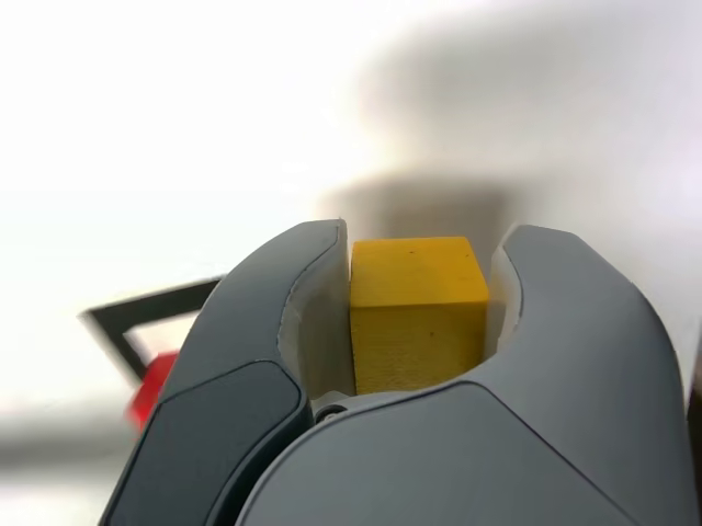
Please tell me the depth of the spot at x=264, y=136 as seen from the camera. Use metres. -> Approx. 0.182 m
Judging from the image, how far is the spot at x=75, y=293 from the spot at x=648, y=94? Use metres. -> Approx. 0.284 m
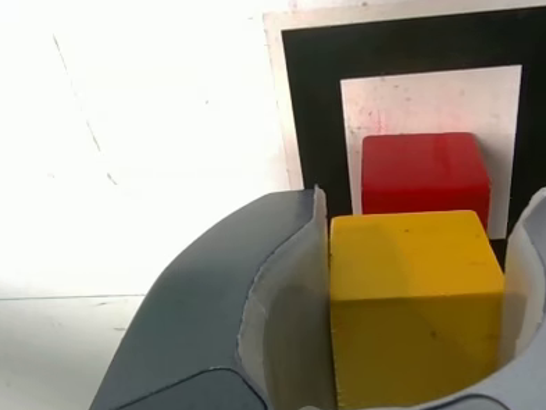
Please tell me the depth of the spot at x=95, y=72 as seen from the camera. Use metres. -> Approx. 0.204 m
Judging from the image, how far is the spot at x=84, y=192 from the spot at x=467, y=56? Use metres. -> Approx. 0.158 m
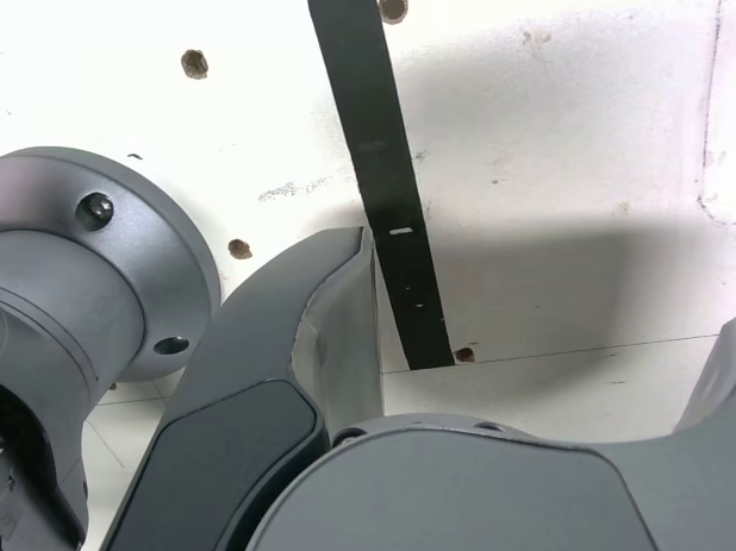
Please tell me the depth of the spot at x=353, y=198 as seen from the camera. Use metres. -> Approx. 0.166 m
Judging from the image, how far is the spot at x=139, y=54 from the spot at x=112, y=143? Use metres. -> Approx. 0.034 m
